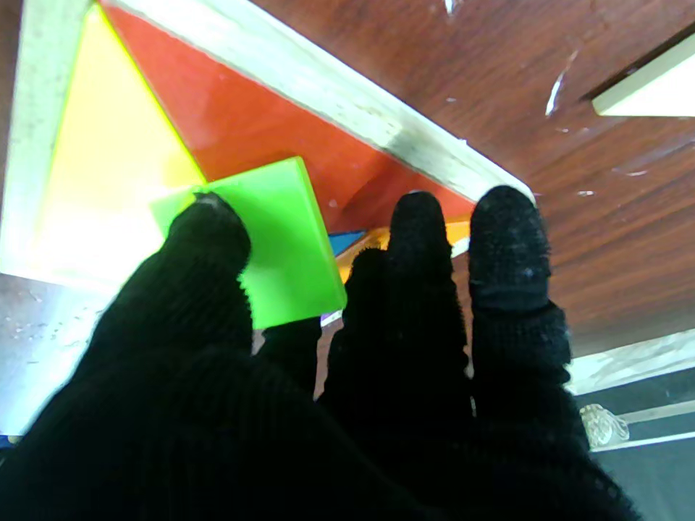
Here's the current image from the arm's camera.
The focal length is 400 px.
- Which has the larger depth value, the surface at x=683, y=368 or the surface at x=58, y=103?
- the surface at x=683, y=368
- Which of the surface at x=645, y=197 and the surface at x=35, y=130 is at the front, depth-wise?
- the surface at x=35, y=130
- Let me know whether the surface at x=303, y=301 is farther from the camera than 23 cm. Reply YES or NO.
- NO
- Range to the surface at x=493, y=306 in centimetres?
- approx. 10.3 cm
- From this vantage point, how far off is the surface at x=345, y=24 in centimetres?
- approx. 9.5 cm
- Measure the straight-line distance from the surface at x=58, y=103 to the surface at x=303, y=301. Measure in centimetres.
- approx. 8.3 cm
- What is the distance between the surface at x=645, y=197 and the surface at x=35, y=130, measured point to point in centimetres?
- approx. 20.7 cm
